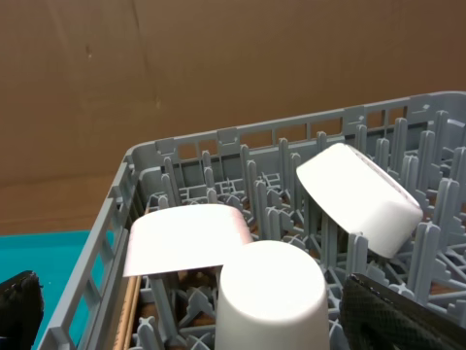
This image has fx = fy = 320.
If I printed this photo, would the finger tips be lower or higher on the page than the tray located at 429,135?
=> The finger tips are lower in the photo.
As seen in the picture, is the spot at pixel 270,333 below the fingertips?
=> Yes.
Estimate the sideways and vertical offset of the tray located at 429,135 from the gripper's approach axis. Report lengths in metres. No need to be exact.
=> The gripper should go 0.31 metres to the right and 0.05 metres down.
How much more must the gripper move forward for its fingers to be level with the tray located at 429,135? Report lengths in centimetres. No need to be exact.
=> 32 centimetres from the fingertips.
